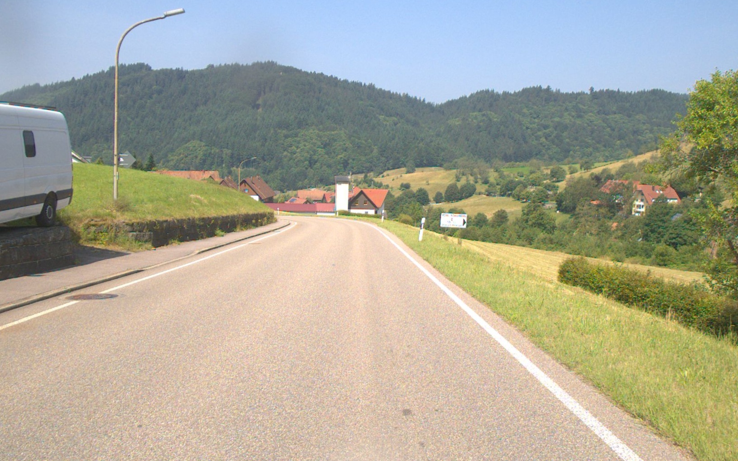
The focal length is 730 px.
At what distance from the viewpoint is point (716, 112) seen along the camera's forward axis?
1886 centimetres

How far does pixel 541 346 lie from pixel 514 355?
71cm

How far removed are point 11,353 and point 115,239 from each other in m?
15.0

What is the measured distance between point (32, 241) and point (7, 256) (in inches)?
44.8

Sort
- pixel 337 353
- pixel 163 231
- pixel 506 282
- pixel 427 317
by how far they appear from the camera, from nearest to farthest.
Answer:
pixel 337 353
pixel 427 317
pixel 506 282
pixel 163 231

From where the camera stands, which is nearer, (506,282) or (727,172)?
(506,282)

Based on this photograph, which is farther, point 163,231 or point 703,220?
point 163,231

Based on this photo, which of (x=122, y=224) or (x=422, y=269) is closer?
(x=422, y=269)

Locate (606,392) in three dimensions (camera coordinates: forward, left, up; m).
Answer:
(6.22, -2.02, -1.31)

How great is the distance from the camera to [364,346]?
26.3 feet

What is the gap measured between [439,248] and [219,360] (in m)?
18.2

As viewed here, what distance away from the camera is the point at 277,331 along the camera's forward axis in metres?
9.05

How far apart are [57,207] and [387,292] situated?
8.99m

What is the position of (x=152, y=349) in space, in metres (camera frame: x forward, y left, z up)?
(8.06, 2.36, -1.23)

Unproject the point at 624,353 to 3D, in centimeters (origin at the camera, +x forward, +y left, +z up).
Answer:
(740, -259, -119)

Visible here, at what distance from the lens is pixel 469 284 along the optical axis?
14.1m

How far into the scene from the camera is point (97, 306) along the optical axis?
1126 centimetres

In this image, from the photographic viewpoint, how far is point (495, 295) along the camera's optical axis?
12.1m

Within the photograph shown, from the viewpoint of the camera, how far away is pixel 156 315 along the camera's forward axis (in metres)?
10.4

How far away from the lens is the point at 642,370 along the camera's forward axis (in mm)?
6428

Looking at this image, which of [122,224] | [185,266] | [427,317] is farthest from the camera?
[122,224]

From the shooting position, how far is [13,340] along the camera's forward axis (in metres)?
8.54

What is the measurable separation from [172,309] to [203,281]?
4056 mm
